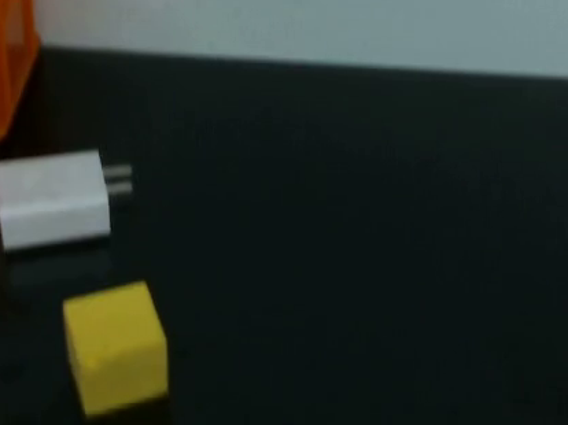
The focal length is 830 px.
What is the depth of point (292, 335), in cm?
40.6
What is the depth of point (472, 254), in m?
0.47
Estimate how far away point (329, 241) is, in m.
0.47
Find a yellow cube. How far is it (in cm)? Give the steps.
Pixel: (118, 355)
Endpoints: (71, 360), (164, 336)
Span in the image = sqrt((164 - 71)**2 + (360 - 336)**2) = 96 px
Physical span ~ 3.8 cm
Depth = focal length * physical span / span in the image = 830 * 3.8 / 96 = 32.9 cm
